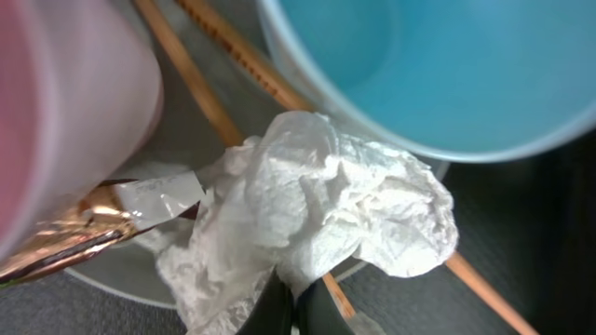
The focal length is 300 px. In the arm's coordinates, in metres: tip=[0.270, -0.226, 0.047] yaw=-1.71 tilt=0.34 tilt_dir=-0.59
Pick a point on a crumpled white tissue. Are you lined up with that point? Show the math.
Crumpled white tissue: at (317, 205)
Where the gripper would land: (280, 222)
Gap right in the picture ≈ 0.006 m
Gap up in the picture ≈ 0.023 m
Picture right, in the arm's axes = (cos(yaw), sin(yaw)) = (cos(-1.71), sin(-1.71)) = (-0.139, -0.990)
Picture up, in the arm's axes = (-sin(yaw), cos(yaw)) = (0.990, -0.139)
Move = gap right * picture right + gap up * picture up = 0.006 * (-0.139, -0.990) + 0.023 * (0.990, -0.139) = (0.022, -0.009) m
New position = tip + move = (0.270, -0.226) + (0.022, -0.009) = (0.292, -0.235) m
Length of the move = sqrt(0.022^2 + (-0.009)^2) = 0.024 m
Lined up (within 0.02 m)? 0.024 >= 0.02, so no
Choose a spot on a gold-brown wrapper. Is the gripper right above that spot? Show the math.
Gold-brown wrapper: at (65, 232)
Where the gripper would land: (280, 222)
Gap right in the picture ≈ -0.069 m
Gap up in the picture ≈ 0.015 m (measured in the arm's xy plane; from this camera angle, the point appears below the landing spot)
Picture right, in the arm's axes = (cos(yaw), sin(yaw)) = (cos(-1.71), sin(-1.71)) = (-0.139, -0.990)
Picture up, in the arm's axes = (-sin(yaw), cos(yaw)) = (0.990, -0.139)
Move = gap right * picture right + gap up * picture up = -0.069 * (-0.139, -0.990) + 0.015 * (0.990, -0.139) = (0.024, 0.066) m
New position = tip + move = (0.270, -0.226) + (0.024, 0.066) = (0.294, -0.160) m
Length of the move = sqrt(0.024^2 + 0.066^2) = 0.070 m
Lined up (within 0.02 m)? 0.070 >= 0.02, so no
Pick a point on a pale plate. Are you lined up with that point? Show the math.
Pale plate: at (111, 278)
Where the gripper would land: (280, 222)
Gap right in the picture ≈ -0.077 m
Gap up in the picture ≈ -0.024 m
Picture right, in the arm's axes = (cos(yaw), sin(yaw)) = (cos(-1.71), sin(-1.71)) = (-0.139, -0.990)
Picture up, in the arm's axes = (-sin(yaw), cos(yaw)) = (0.990, -0.139)
Move = gap right * picture right + gap up * picture up = -0.077 * (-0.139, -0.990) + (-0.024) * (0.990, -0.139) = (-0.013, 0.080) m
New position = tip + move = (0.270, -0.226) + (-0.013, 0.080) = (0.257, -0.146) m
Length of the move = sqrt((-0.013)^2 + 0.080^2) = 0.081 m
Lined up (within 0.02 m)? 0.081 >= 0.02, so no
